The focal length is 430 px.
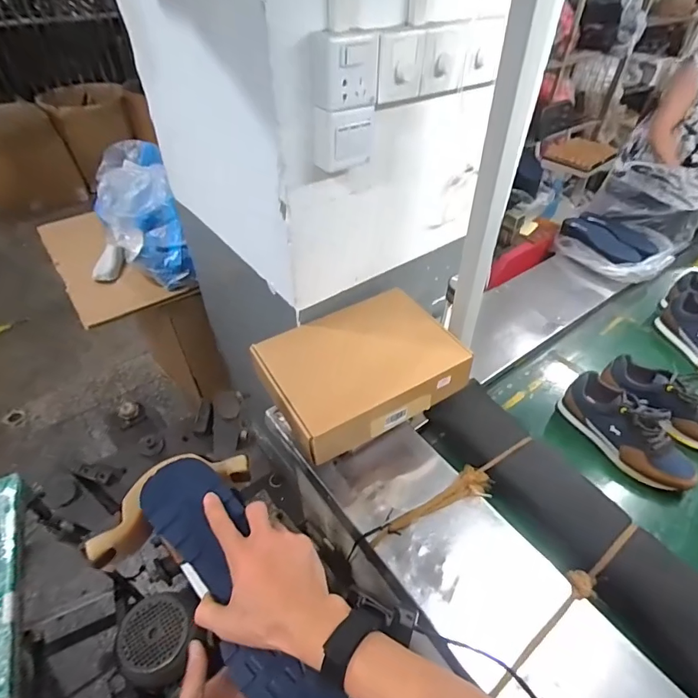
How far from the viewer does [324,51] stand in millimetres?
591

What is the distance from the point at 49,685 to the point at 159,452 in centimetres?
115.9

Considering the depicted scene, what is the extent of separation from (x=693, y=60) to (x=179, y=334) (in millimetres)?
2065

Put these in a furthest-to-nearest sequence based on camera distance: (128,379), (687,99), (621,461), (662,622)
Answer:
(128,379)
(687,99)
(621,461)
(662,622)

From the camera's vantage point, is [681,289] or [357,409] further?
[681,289]

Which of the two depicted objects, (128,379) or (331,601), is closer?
(331,601)

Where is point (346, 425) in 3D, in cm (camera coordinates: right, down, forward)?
(-0.4, 13.4, 74.3)

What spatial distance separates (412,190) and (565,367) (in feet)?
2.188

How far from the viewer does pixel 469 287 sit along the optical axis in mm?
851

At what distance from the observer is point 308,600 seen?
1.238 feet

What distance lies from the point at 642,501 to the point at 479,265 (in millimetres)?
600

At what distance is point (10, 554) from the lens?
75.5 centimetres

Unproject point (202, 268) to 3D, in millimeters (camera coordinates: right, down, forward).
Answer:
(-487, -261, 1466)

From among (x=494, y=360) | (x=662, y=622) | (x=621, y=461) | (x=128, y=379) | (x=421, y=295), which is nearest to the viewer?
(x=662, y=622)

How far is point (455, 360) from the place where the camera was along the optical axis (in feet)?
2.698

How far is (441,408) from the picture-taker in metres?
0.999

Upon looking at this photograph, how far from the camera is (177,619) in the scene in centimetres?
87.6

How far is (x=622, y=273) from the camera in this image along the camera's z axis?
52.79 inches

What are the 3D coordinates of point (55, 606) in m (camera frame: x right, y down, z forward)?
(-0.851, 0.752, 1.233)

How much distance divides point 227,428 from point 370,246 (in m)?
0.493

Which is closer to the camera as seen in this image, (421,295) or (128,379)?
(421,295)

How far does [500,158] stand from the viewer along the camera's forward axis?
0.678 metres

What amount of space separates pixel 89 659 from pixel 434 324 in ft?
4.454
